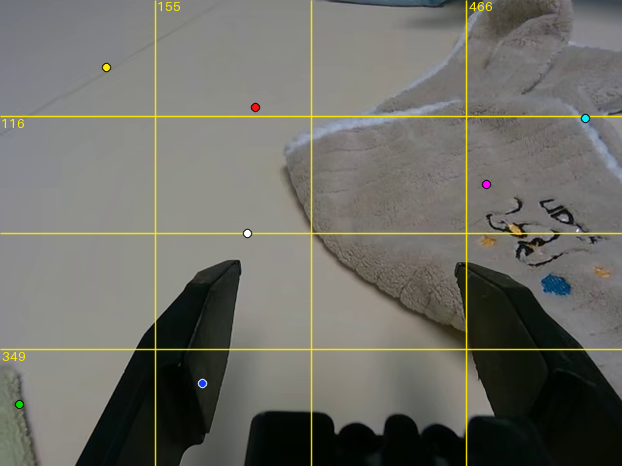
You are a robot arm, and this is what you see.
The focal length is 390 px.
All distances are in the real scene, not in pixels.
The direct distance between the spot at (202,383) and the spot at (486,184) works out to 21 cm.
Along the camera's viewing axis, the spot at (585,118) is 26 cm out.
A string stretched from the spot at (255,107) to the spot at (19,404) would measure 26 cm.
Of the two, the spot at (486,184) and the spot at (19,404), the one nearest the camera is the spot at (19,404).
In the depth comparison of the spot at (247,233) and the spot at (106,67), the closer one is the spot at (247,233).
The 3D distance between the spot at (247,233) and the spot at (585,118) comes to 24 cm.
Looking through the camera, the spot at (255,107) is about 33 cm away.
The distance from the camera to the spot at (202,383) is 9 cm.
